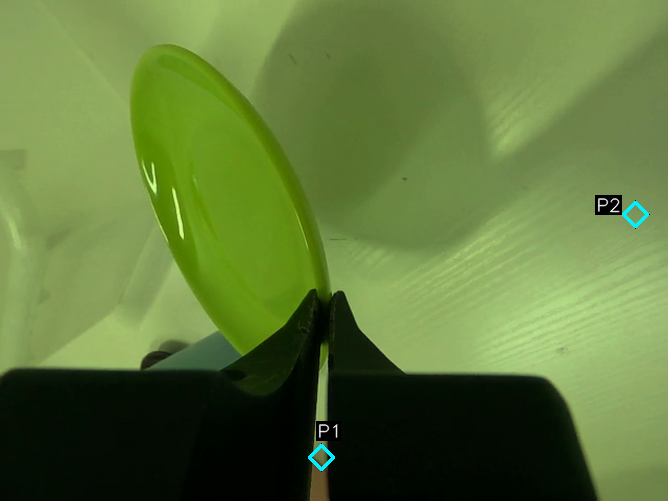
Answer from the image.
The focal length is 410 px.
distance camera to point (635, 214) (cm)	17.3
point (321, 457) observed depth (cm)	5.9
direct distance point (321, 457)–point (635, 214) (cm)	17.7
